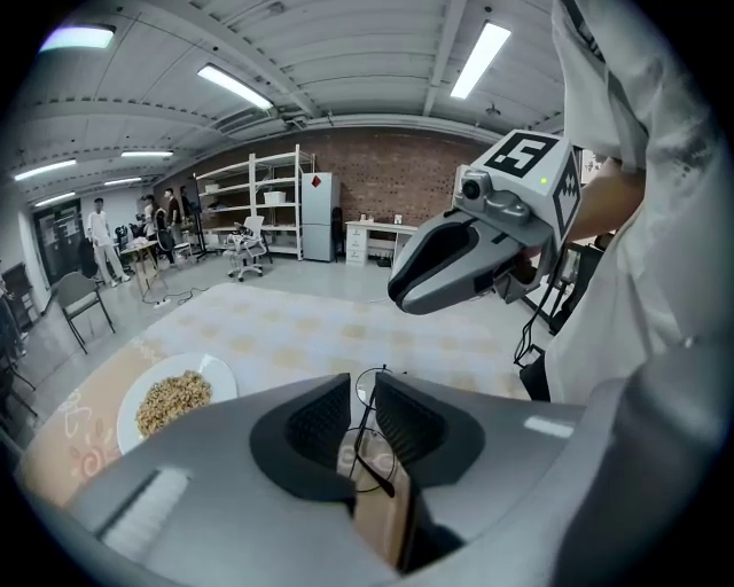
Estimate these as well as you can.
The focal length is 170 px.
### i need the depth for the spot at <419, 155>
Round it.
2.47 m

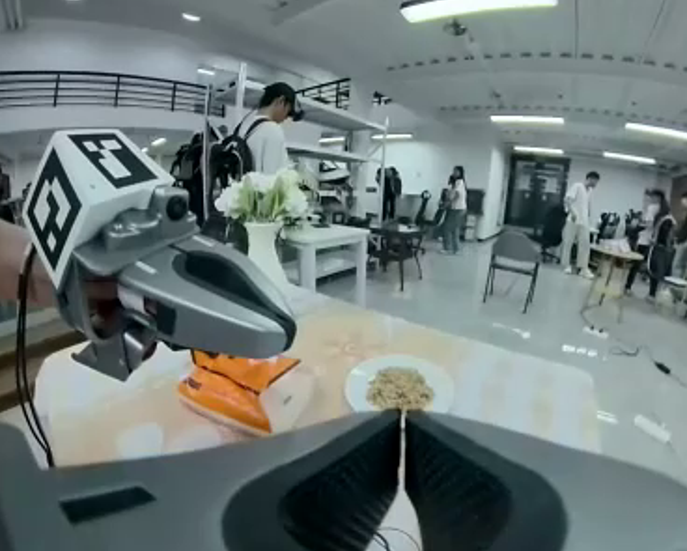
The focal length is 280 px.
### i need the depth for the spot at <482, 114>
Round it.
4.17 m

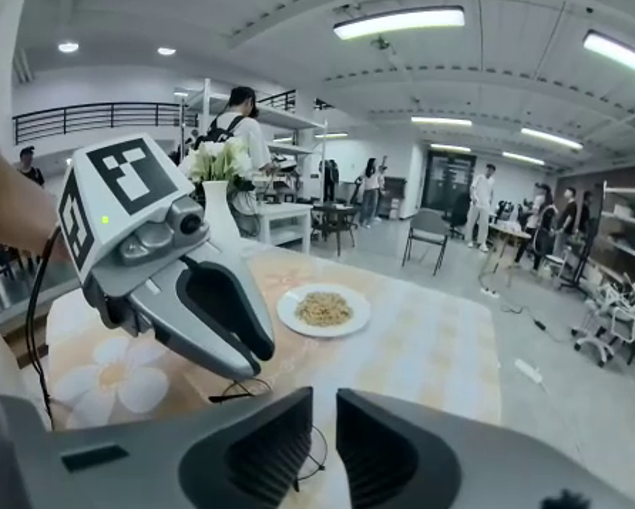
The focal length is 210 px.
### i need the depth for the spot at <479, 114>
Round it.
3.38 m

